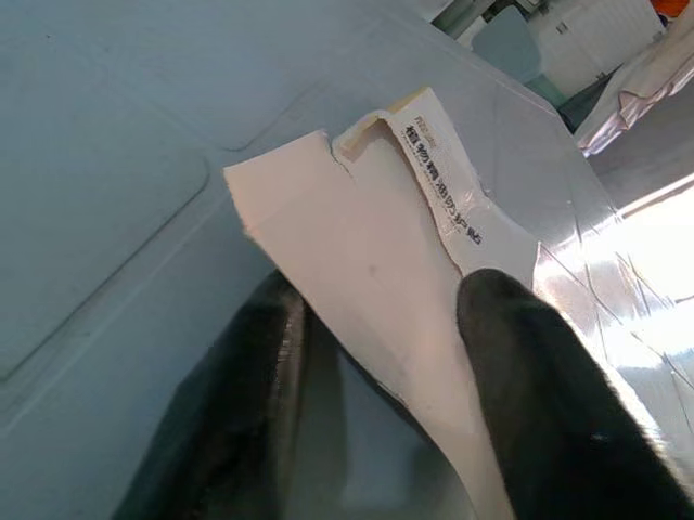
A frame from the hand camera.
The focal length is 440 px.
Query: please estimate depth for the torn paper at (358,249)
In cm, please.
Result: Approx. 10.9 cm.
Query: Which is nearer in depth, point (472,378) or point (362,65)?
Result: Point (472,378).
Query: Checking: how far is point (54,363) from my camera right now (cm)?
Result: Approx. 6.9 cm.
Query: Straight-line distance, the torn paper at (358,249) to point (436,138) (cm)?
Result: Approx. 7.2 cm.
Query: Find the distance between point (497,456) and point (45,462). In cm, please.
Result: Approx. 7.2 cm.
Query: Please compute the straight-line distance between point (116,210) and point (54,363). In cm, please.
Result: Approx. 3.3 cm.
Query: Tell me the distance from the viewpoint to point (116,210). In cm, please.
Result: Approx. 8.9 cm.
Query: Depth comparison between point (45,462) and point (436,138): which is farther?
Result: Point (436,138).
